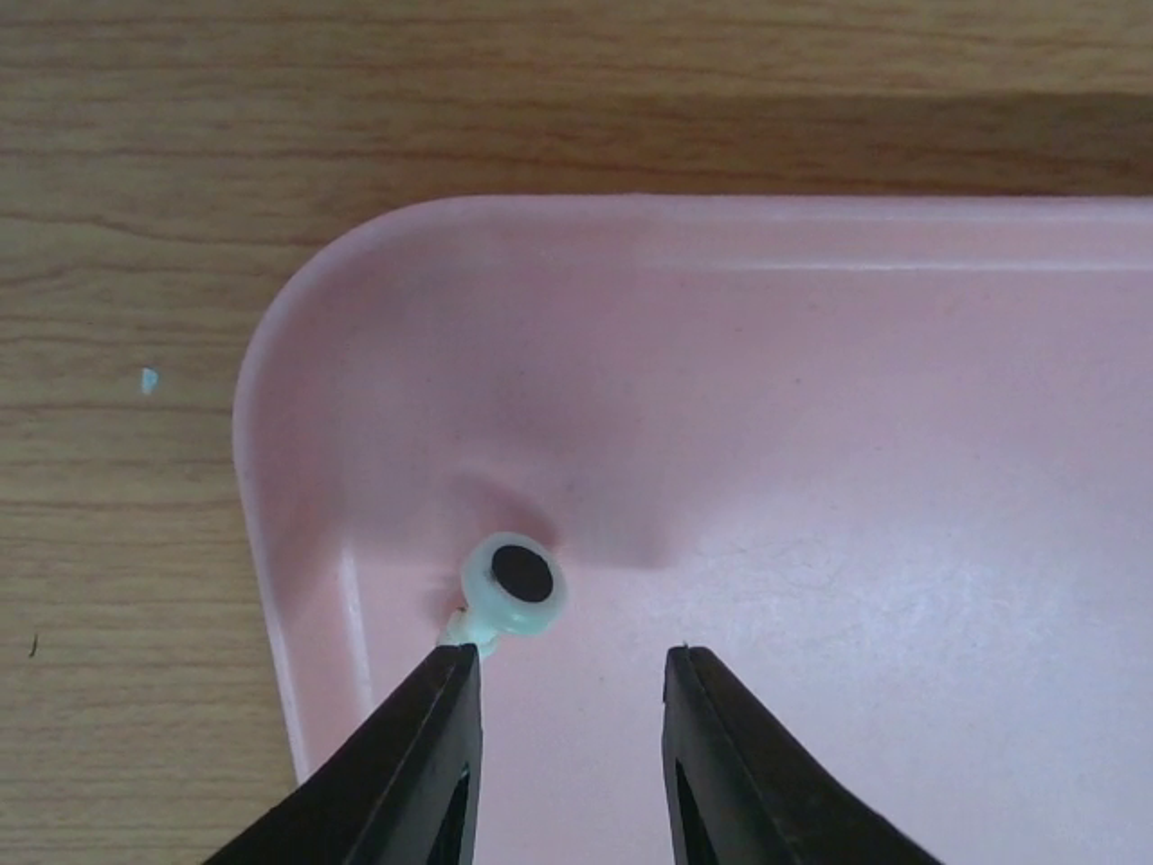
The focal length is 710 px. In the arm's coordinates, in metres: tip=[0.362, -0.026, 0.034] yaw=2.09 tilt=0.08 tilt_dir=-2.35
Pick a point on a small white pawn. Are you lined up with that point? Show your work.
Small white pawn: at (514, 586)
Going straight down, the gripper lands at: (578, 610)
Offset right in the picture ≈ -0.010 m
Offset up in the picture ≈ 0.009 m
Picture right, in the arm's axes = (cos(yaw), sin(yaw)) = (cos(2.09), sin(2.09)) = (-0.496, 0.868)
Picture up, in the arm's axes = (-sin(yaw), cos(yaw)) = (-0.868, -0.496)
Move = offset right × picture right + offset up × picture up = -0.010 × (-0.496, 0.868) + 0.009 × (-0.868, -0.496) = (-0.003, -0.013) m
New position = tip + move = (0.362, -0.026) + (-0.003, -0.013) = (0.359, -0.039) m
Length of the move = √((-0.003)² + (-0.013)²) = 0.013 m
Lined up (within 0.02 m)? 0.013 < 0.02, so yes
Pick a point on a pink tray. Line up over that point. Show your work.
Pink tray: at (826, 440)
Going straight down, the gripper lands at: (578, 610)
Offset right in the picture ≈ 0.035 m
Offset up in the picture ≈ 0.029 m
Picture right, in the arm's axes = (cos(yaw), sin(yaw)) = (cos(2.09), sin(2.09)) = (-0.496, 0.868)
Picture up, in the arm's axes = (-sin(yaw), cos(yaw)) = (-0.868, -0.496)
Move = offset right × picture right + offset up × picture up = 0.035 × (-0.496, 0.868) + 0.029 × (-0.868, -0.496) = (-0.043, 0.016) m
New position = tip + move = (0.362, -0.026) + (-0.043, 0.016) = (0.319, -0.010) m
Length of the move = √((-0.043)² + 0.016²) = 0.046 m
Lined up already (within 0.02 m)? 0.046 ≥ 0.02, so no
